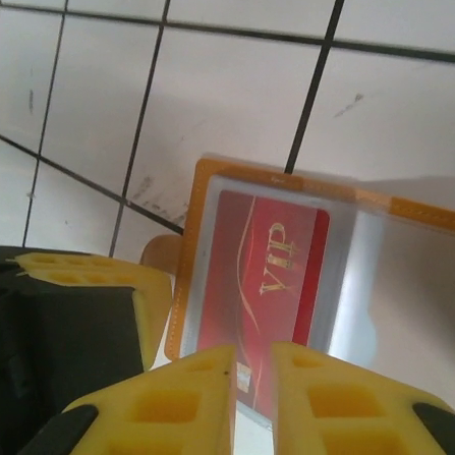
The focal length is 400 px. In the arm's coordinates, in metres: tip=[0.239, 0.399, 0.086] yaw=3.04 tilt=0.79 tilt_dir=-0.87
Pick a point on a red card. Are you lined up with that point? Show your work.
Red card: pixel (271, 262)
Spot straight below the gripper: (365, 311)
Gap right in the image ≈ -0.032 m
Gap up in the image ≈ 0.019 m
Image right, in the arm's axes = (cos(yaw), sin(yaw)) = (cos(3.04), sin(3.04)) = (-0.995, 0.101)
Image up, in the arm's axes = (-sin(yaw), cos(yaw)) = (-0.101, -0.995)
Move = gap right × image right + gap up × image up = -0.032 × (-0.995, 0.101) + 0.019 × (-0.101, -0.995) = (0.030, -0.022) m
Goal = tip + move = (0.239, 0.399) + (0.030, -0.022) = (0.269, 0.377) m
Length of the move = √(0.030² + (-0.022)²) = 0.037 m
Lined up (within 0.02 m)? 0.037 ≥ 0.02, so no
